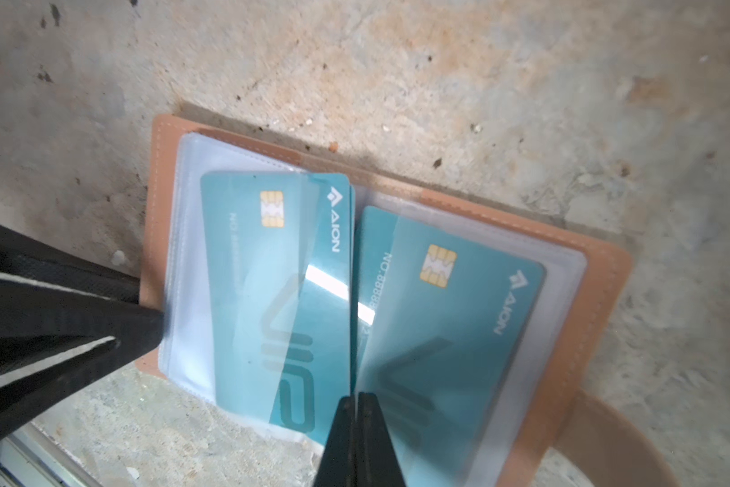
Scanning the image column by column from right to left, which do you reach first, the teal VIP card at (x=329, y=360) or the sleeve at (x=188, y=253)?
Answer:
The teal VIP card.
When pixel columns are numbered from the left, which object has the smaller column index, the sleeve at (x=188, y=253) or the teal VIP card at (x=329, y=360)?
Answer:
The sleeve.
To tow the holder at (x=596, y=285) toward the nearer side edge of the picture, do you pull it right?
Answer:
Yes.
